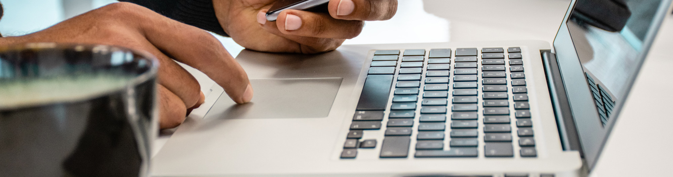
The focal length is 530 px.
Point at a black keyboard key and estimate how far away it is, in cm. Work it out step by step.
Position in the image: (448, 152)
Opposite edges: (414, 154), (477, 152)
Apparent span = √((477 − 414)² + (154 − 152)²) = 63 px
Actual span ≈ 3.2 cm
Depth = focal length × actual span / apparent span = 530 × 3.2 / 63 = 26.9 cm
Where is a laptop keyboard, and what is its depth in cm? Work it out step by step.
Position in the image: (444, 105)
Opposite edges: (356, 108), (527, 102)
Apparent span = √((527 − 356)² + (108 − 102)²) = 171 px
Actual span ≈ 10.6 cm
Depth = focal length × actual span / apparent span = 530 × 10.6 / 171 = 32.9 cm
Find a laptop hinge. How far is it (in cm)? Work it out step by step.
Position in the image: (560, 102)
Opposite edges: (546, 50), (573, 150)
Apparent span = √((573 − 546)² + (150 − 50)²) = 104 px
Actual span ≈ 6.2 cm
Depth = focal length × actual span / apparent span = 530 × 6.2 / 104 = 31.6 cm
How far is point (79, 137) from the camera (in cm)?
16.4
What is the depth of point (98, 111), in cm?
16.2
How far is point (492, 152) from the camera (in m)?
0.269
